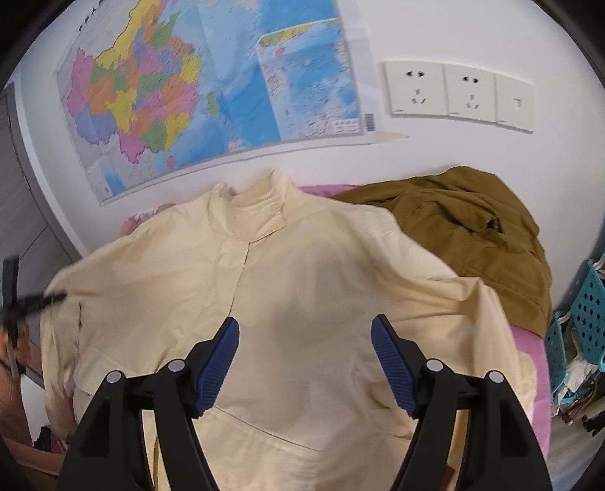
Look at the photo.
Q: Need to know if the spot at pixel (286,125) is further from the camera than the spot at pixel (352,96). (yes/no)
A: yes
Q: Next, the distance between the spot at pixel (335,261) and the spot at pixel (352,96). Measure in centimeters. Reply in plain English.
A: Between the spot at pixel (335,261) and the spot at pixel (352,96), the distance is 26.1 cm.
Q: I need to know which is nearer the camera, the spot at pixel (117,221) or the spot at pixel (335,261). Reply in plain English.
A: Comparing the spot at pixel (117,221) and the spot at pixel (335,261), the smaller distance from the camera belongs to the spot at pixel (335,261).
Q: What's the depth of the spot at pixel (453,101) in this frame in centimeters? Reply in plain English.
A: The z-distance from the camera to the spot at pixel (453,101) is 23.6 cm.
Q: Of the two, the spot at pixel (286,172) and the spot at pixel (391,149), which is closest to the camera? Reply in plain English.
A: Comparing the spot at pixel (286,172) with the spot at pixel (391,149), the nearer to the camera is the spot at pixel (391,149).
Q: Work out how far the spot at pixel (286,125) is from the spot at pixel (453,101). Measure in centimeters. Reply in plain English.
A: In the real scene, the spot at pixel (286,125) and the spot at pixel (453,101) are separated by 28.8 cm, point to point.
